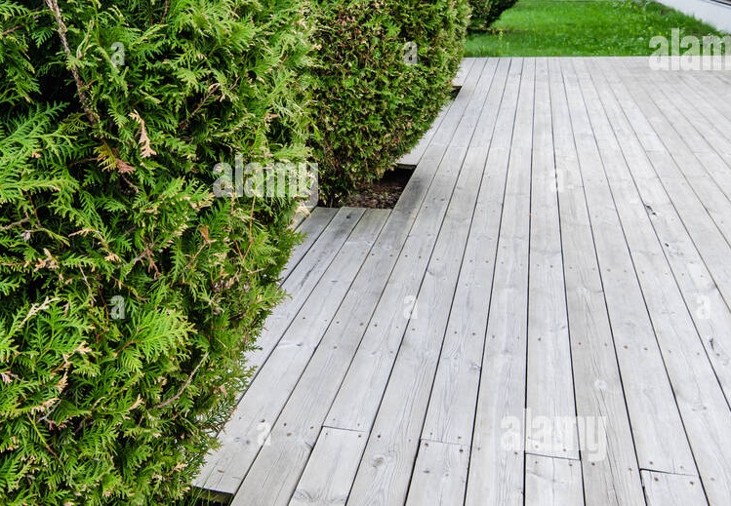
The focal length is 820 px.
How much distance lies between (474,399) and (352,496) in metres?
0.73

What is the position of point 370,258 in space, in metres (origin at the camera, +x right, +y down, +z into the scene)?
(0.02, 0.03, 4.50)

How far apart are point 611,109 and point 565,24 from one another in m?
9.40

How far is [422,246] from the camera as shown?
184 inches

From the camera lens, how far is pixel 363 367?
10.7ft

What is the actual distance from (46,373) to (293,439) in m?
1.40

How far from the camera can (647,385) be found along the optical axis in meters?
3.12

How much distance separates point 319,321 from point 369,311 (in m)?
0.25

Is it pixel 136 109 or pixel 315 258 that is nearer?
pixel 136 109

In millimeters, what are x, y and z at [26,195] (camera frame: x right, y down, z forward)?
(-602, -102, 1396)

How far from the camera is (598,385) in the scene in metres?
3.11

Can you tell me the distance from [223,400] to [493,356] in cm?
157

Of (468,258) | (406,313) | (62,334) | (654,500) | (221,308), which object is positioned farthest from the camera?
(468,258)

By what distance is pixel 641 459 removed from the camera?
267cm

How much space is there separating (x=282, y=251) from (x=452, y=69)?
11.9ft

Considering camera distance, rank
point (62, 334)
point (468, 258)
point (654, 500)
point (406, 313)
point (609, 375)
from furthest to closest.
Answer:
1. point (468, 258)
2. point (406, 313)
3. point (609, 375)
4. point (654, 500)
5. point (62, 334)

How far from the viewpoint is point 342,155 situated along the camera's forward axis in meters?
5.16

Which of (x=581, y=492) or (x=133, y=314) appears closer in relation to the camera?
(x=133, y=314)

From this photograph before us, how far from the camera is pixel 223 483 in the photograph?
2.50 meters

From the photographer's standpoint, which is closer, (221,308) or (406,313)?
(221,308)

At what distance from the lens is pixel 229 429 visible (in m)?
2.80

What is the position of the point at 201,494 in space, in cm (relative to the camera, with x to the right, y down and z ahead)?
(-49, 73, 244)

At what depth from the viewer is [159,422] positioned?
1.79 m
